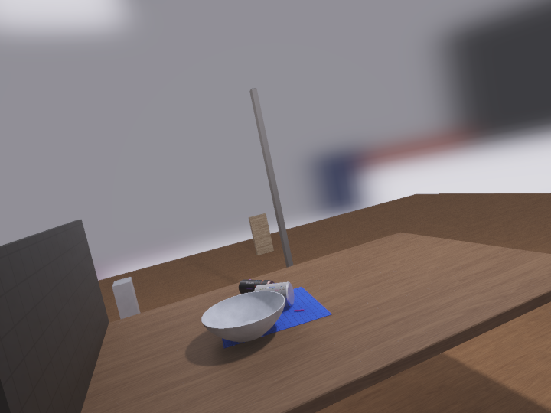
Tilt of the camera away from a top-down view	84 degrees
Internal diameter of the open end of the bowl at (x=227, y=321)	9 inches
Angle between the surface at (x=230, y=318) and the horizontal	42 degrees
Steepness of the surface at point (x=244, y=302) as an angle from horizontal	56 degrees
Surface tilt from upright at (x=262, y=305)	43 degrees
